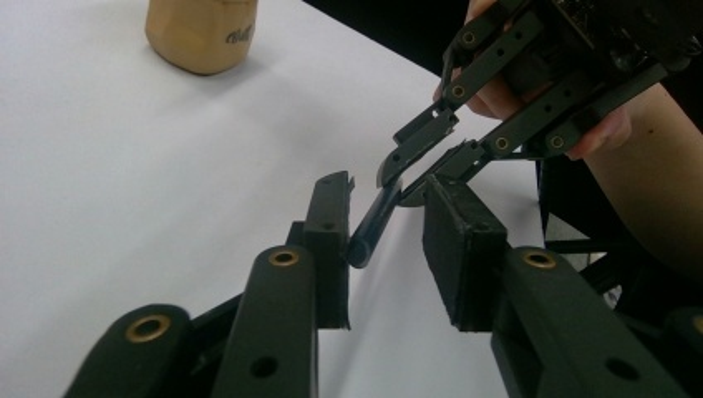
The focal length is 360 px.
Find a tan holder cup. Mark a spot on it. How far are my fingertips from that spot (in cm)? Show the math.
Where the fingertips would meet: at (383, 205), depth ≈ 11.2 cm
Tan holder cup: at (198, 29), depth ≈ 25.7 cm
Ahead = object depth − fingertip depth = 25.7 − 11.2 = 14.5 cm
Right of the fingertips ≈ -12.0 cm
Down from the fingertips ≈ -12.4 cm
Total distance = √(ahead² + right² + down²) = √(14.5² + (-12.0)² + (-12.4)²) = 22.5 cm
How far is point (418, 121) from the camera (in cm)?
14.5
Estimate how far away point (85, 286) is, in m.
0.154
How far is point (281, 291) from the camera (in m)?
0.064
